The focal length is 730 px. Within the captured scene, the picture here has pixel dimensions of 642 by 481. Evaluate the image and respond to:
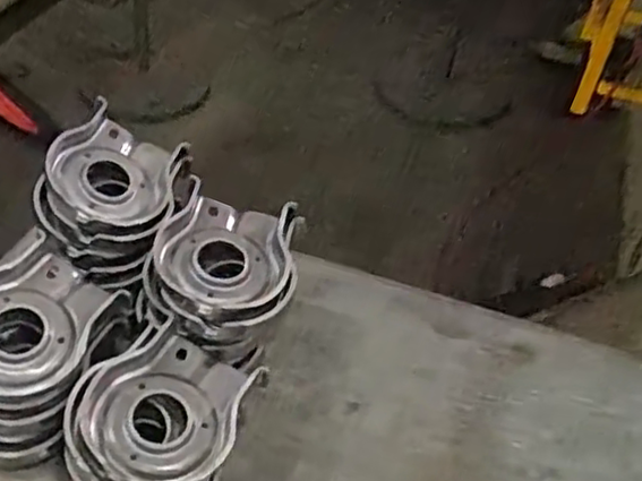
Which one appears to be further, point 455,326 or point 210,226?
point 455,326

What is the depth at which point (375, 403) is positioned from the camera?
1.983 ft

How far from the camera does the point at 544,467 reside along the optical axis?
23.11 inches

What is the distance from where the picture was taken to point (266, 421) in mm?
577

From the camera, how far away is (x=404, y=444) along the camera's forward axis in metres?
0.576

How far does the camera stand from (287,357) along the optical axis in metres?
0.637

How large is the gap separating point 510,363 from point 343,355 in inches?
5.67

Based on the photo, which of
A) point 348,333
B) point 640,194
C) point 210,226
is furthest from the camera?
point 640,194

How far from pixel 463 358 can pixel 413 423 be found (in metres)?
0.090

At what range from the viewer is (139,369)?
0.517m

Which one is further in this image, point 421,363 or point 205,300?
point 421,363

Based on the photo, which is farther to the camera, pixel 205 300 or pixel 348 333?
pixel 348 333

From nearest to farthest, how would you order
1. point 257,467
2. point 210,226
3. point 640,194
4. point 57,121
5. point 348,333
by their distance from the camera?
point 257,467 → point 210,226 → point 348,333 → point 640,194 → point 57,121

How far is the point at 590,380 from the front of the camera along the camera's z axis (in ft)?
2.118

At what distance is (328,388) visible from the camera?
24.08 inches

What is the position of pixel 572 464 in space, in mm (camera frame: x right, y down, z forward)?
(191, 172, 589)

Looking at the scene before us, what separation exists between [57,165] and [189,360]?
0.203 m

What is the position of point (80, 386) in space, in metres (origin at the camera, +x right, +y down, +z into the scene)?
(-0.166, 0.101, 0.491)

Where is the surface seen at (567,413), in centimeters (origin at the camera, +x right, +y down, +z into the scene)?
(19.7, 14.0, 62.0)

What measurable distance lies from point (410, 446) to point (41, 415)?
27.8 centimetres

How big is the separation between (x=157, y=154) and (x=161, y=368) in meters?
0.221

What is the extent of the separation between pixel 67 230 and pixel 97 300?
7.1 cm

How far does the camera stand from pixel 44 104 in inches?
90.63
